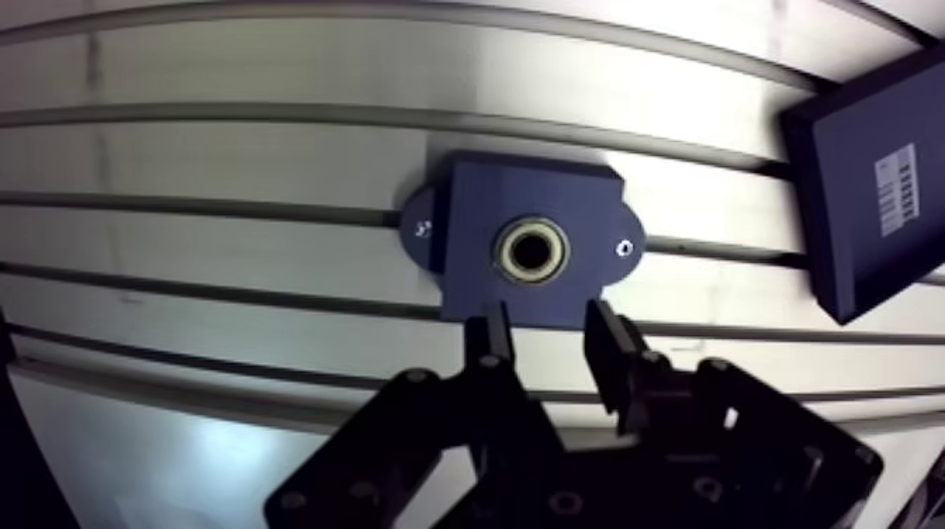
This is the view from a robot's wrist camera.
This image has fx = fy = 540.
Please report the distance between the lens and the dark tray seen at (844, 239). Reply in plain English.
Answer:
The distance from the camera to the dark tray seen at (844, 239) is 22.9 cm.
Can you estimate how long the dark blue housing seen at (591, 213) is? Reply in plain English.
Answer:
At full length, the dark blue housing seen at (591, 213) measures close to 12.0 cm.
How wide does the hand have to open to take the bearing seen at (508, 251)? Reply in plain English.
Answer:
To fit around the bearing seen at (508, 251), the fingers should spread 3.2 cm.
What's the distance from my viewpoint to the bearing seen at (508, 251)? Reply in plain English.
Answer:
Looking through the camera, the bearing seen at (508, 251) is about 23.7 cm away.
Give your best guess for how wide the dark blue housing seen at (591, 213) is. Reply in plain English.
Answer:
The dark blue housing seen at (591, 213) is approximately 7.8 cm in width.
What is the distance between the camera and the dark blue housing seen at (591, 213)? Reply in plain English.
Answer:
The estimated depth of the dark blue housing seen at (591, 213) from the camera is 23.1 cm.
Give the 3D distance separating the counter seen at (211, 183) and the dark tray seen at (844, 239). Reply in plain English.
Answer:
The distance from the counter seen at (211, 183) to the dark tray seen at (844, 239) is 32.9 cm.
